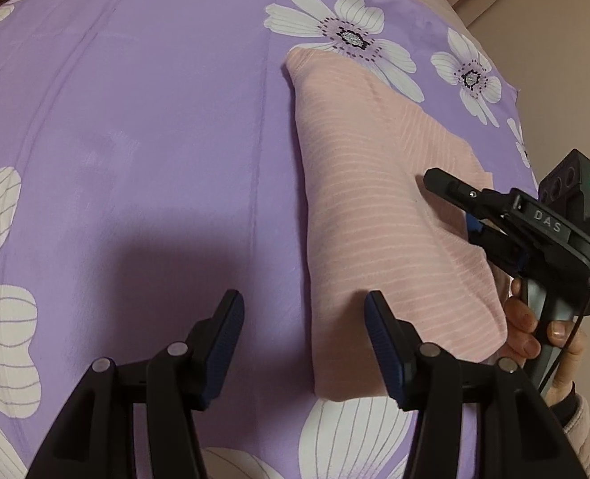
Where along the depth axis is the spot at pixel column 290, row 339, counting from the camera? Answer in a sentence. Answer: The camera is separated from the spot at pixel column 290, row 339 by 14.3 cm.
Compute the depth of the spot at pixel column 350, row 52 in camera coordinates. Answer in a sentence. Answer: Measured from the camera, the spot at pixel column 350, row 52 is 26.8 cm away.
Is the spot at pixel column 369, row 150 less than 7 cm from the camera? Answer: no
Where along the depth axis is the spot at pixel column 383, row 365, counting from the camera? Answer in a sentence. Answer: The spot at pixel column 383, row 365 appears at a camera distance of 8.6 cm.
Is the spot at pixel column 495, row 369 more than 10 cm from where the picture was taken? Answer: no
